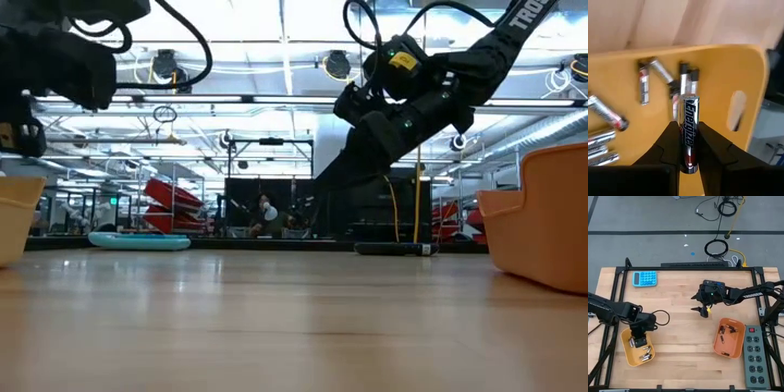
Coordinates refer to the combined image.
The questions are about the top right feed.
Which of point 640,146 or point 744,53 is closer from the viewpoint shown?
point 744,53

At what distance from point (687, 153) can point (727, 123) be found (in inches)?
4.80

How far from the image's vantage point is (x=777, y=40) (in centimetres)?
28.5

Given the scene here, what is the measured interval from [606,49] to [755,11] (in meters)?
0.194

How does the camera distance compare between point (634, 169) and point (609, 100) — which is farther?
point (609, 100)

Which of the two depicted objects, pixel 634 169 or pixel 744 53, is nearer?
pixel 634 169

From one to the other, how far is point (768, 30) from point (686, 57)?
151 millimetres

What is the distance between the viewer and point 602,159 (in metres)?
0.162

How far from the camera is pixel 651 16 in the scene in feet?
0.502

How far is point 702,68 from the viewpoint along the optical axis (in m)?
0.204

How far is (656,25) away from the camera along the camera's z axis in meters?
0.159

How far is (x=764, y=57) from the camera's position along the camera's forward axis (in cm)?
15.5

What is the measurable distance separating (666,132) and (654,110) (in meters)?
0.105

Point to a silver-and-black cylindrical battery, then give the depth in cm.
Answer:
[688, 130], 8.7 cm

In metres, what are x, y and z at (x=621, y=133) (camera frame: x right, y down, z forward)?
(-0.066, 0.037, 0.175)

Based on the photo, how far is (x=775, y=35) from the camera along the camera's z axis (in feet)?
0.912

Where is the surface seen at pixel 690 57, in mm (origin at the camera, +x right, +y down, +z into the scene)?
(4, -43, 191)

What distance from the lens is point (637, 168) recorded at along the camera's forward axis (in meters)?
0.034
